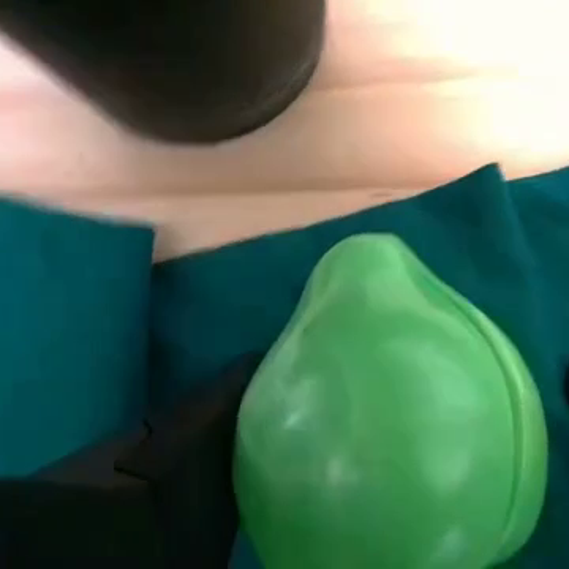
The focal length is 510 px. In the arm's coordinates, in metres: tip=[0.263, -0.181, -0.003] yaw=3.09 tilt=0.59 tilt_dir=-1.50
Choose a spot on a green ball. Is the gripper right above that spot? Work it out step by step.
Green ball: pixel (391, 427)
Spot straight below the gripper: (411, 376)
Offset right in the image ≈ -0.004 m
Offset up in the image ≈ -0.009 m
Image right, in the arm's axes = (cos(yaw), sin(yaw)) = (cos(3.09), sin(3.09)) = (-0.999, 0.052)
Image up, in the arm's axes = (-sin(yaw), cos(yaw)) = (-0.052, -0.999)
Move = offset right × image right + offset up × image up = -0.004 × (-0.999, 0.052) + (-0.009) × (-0.052, -0.999) = (0.004, 0.009) m
Goal = tip + move = (0.263, -0.181) + (0.004, 0.009) = (0.267, -0.172) m
Distance to move = √(0.004² + 0.009²) = 0.010 m
Lined up (within 0.02 m)? 0.010 < 0.02, so yes
